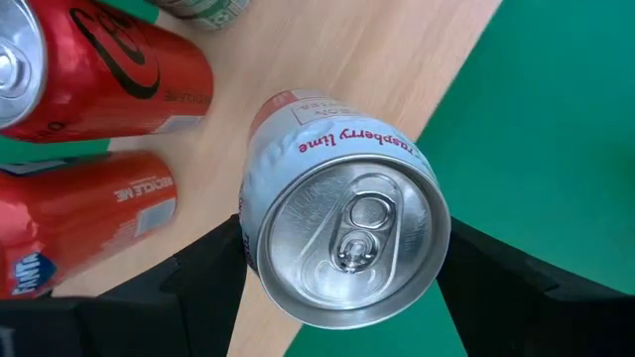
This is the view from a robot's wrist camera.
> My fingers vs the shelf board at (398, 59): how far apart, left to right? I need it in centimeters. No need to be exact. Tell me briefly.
Close to 4 centimeters to the right.
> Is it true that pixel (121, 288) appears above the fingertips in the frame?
No.
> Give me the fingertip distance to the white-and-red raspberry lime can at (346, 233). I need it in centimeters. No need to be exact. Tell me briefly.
About 2 centimeters straight-line.
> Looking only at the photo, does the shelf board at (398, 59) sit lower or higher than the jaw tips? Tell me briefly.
The shelf board at (398, 59) is higher in the photo.
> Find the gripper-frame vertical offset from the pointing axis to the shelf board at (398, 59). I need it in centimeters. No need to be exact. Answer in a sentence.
Go 5 centimeters up.
